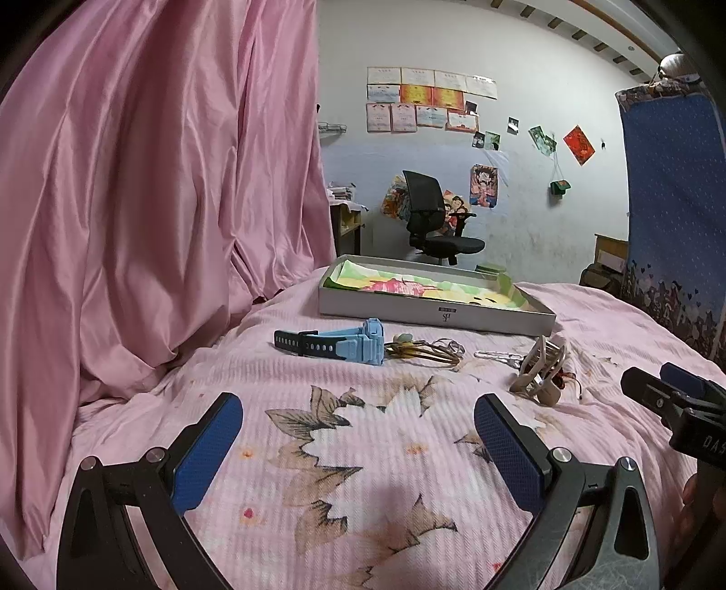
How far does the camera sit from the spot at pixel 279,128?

about 100.5 centimetres

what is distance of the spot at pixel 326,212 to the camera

about 107.6 centimetres

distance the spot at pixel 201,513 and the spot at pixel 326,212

about 110.9 centimetres

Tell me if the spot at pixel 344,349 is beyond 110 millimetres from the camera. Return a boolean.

true

